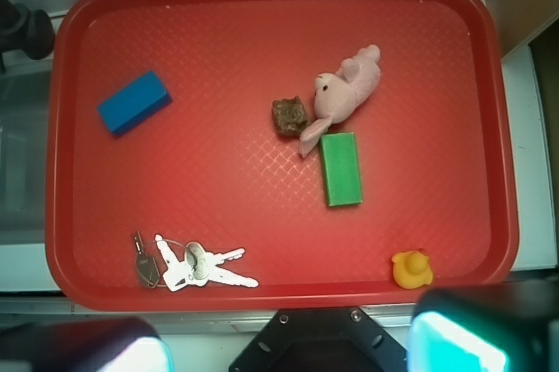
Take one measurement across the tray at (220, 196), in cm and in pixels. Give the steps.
True size ≈ 40.7 cm
Edges: (49, 146), (509, 140)
Size in the image = √((509 - 49)² + (146 - 140)²) = 460 px
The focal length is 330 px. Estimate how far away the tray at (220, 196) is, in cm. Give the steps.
Depth = focal length · true size / size in the image = 330 · 40.7 / 460 = 29.2 cm
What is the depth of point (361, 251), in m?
0.29
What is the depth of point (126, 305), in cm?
27.0
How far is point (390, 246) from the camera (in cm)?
28.8
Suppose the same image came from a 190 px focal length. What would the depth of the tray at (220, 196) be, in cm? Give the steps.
Depth = focal length · true size / size in the image = 190 · 40.7 / 460 = 16.8 cm
